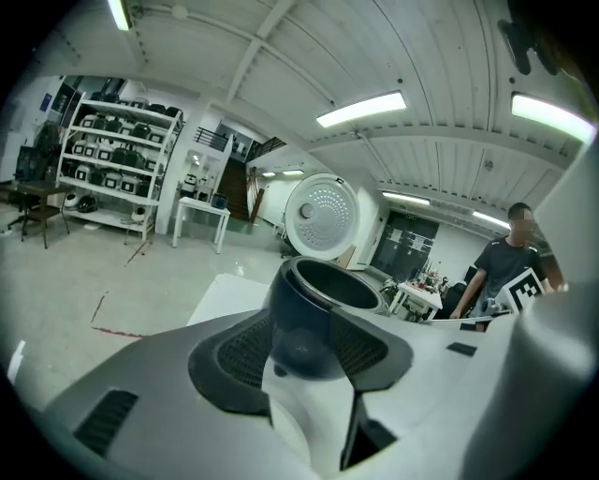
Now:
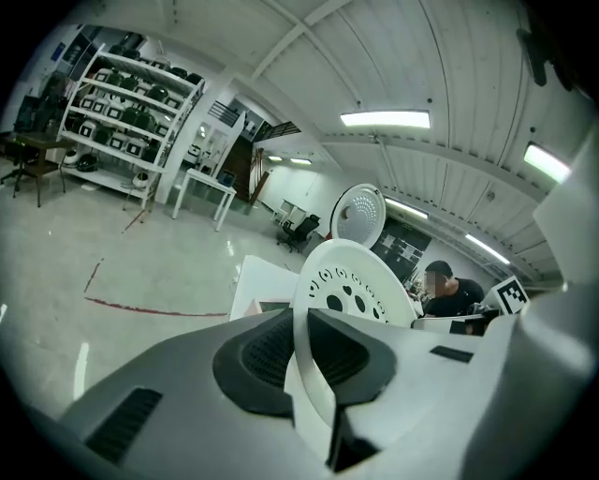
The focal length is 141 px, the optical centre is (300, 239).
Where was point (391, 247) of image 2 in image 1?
[400, 241]
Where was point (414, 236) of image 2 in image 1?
[421, 225]
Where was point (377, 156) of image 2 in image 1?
[364, 151]
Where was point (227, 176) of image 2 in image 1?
[220, 199]
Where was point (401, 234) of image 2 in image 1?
[407, 226]
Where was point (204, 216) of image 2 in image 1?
[205, 240]
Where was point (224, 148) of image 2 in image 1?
[217, 173]
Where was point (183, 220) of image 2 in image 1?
[184, 247]
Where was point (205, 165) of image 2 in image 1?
[201, 192]
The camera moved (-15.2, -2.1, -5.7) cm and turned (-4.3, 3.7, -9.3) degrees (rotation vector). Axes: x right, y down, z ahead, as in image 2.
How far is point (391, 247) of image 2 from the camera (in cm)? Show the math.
Same point in image 1: (400, 241)
Lens distortion: too large to triangulate
Depth by eye ~ 440.4 cm
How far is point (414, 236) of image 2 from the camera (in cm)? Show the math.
Same point in image 1: (421, 225)
Lens distortion: too large to triangulate
Depth by eye ~ 399.0 cm
